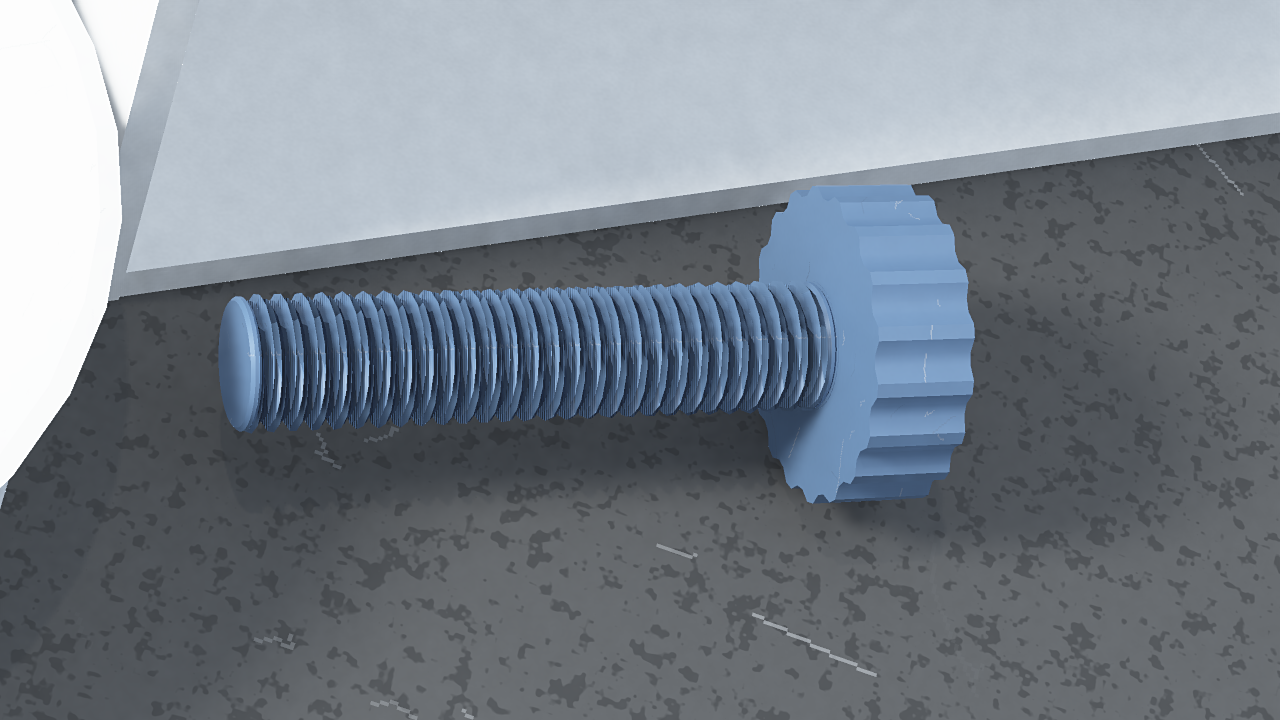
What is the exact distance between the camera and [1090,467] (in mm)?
583

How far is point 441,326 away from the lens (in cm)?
52.3

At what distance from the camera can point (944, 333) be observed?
0.532m

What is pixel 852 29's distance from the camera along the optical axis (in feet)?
2.029

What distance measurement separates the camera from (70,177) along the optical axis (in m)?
0.513

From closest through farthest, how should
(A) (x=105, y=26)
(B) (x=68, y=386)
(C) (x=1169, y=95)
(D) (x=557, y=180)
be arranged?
(B) (x=68, y=386) → (A) (x=105, y=26) → (D) (x=557, y=180) → (C) (x=1169, y=95)

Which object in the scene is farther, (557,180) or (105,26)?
(557,180)

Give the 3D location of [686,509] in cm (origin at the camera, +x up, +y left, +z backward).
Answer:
(-2.3, -0.7, -55.6)

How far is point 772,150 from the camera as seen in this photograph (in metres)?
0.597

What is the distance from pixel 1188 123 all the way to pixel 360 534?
0.577 feet

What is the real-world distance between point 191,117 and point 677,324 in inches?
3.46

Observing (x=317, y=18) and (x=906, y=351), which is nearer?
(x=906, y=351)

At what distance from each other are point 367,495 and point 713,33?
114 millimetres

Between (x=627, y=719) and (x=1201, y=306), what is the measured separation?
0.459 ft

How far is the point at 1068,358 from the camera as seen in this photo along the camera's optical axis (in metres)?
0.596

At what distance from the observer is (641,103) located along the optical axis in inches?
23.42

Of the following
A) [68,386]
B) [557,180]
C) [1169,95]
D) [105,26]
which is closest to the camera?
[68,386]

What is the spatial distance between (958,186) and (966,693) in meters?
0.101

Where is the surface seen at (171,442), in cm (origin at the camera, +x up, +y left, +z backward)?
(-1.2, 6.9, -53.7)

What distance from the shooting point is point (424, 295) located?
53.0 cm

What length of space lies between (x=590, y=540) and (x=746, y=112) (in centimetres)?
8.9

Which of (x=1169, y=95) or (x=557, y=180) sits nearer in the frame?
(x=557, y=180)

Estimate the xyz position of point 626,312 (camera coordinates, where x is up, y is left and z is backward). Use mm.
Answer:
(7, 2, -533)
